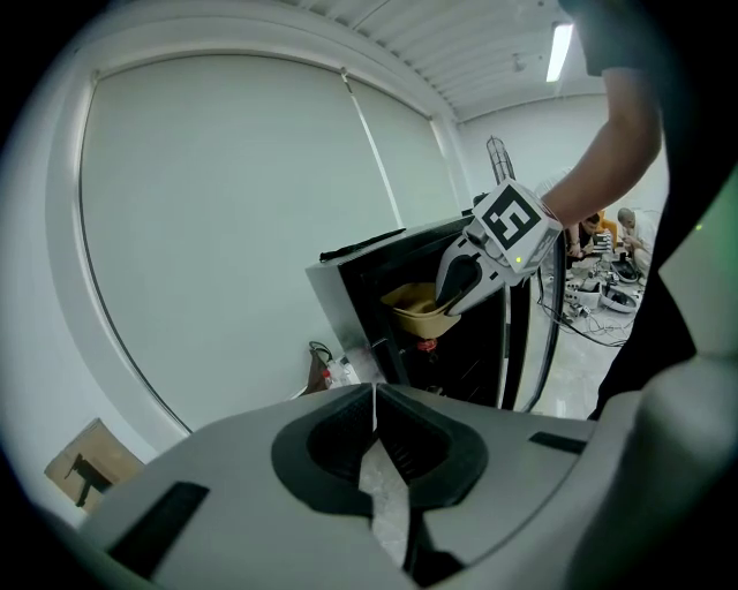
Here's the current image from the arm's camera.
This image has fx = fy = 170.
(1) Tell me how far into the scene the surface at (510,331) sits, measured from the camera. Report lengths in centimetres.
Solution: I'd say 40.4 cm.
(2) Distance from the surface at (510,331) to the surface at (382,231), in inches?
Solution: Approximately 43.3 in.
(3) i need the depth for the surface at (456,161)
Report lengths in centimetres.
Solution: 225.0 cm or so.
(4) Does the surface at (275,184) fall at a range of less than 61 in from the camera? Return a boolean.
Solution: True
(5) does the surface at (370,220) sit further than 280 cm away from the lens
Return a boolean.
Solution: False
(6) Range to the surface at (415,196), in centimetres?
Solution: Roughly 158.0 cm from the viewpoint.
